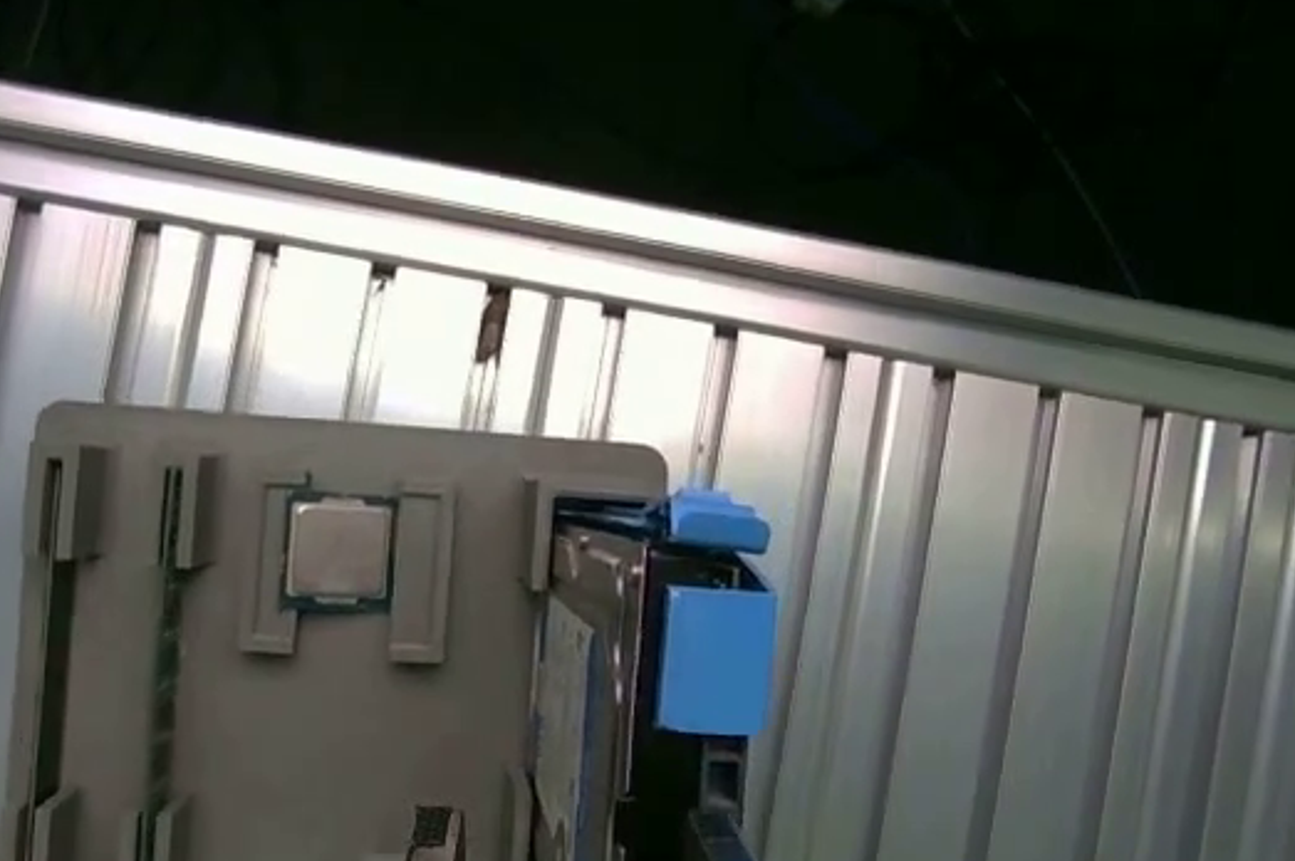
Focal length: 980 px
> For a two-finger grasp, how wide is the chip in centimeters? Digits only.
3.2
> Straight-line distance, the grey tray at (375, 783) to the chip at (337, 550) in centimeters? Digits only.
7.8
